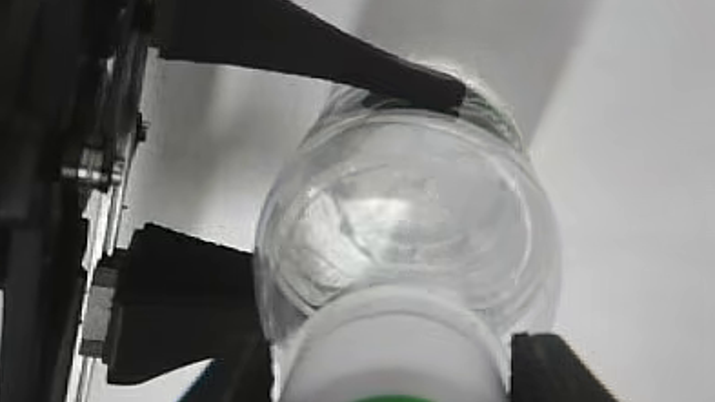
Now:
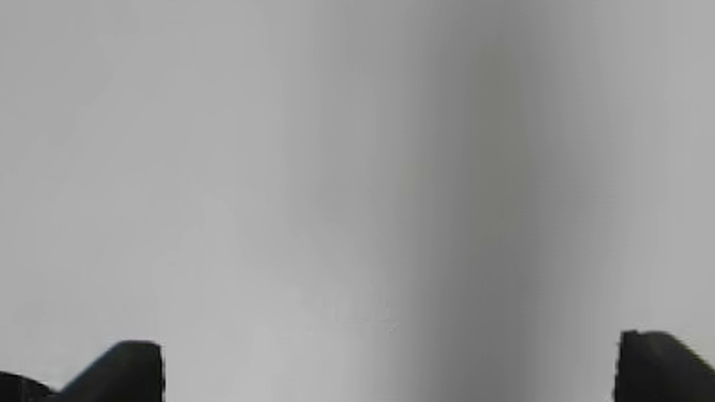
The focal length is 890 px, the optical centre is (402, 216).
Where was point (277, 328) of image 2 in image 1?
out of view
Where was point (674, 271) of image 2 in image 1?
out of view
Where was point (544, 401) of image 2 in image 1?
out of view
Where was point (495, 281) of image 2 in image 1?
out of view
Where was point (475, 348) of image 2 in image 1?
out of view
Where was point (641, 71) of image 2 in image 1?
out of view
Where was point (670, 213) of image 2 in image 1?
out of view
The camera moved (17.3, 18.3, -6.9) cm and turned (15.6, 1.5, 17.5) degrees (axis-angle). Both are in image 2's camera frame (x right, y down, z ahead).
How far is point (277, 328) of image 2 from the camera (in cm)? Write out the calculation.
In image 1: out of view, so can't triangulate
Estimated depth ≈ 34.0 cm
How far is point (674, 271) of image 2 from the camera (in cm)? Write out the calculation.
In image 1: out of view, so can't triangulate
Estimated depth ≈ 34.5 cm
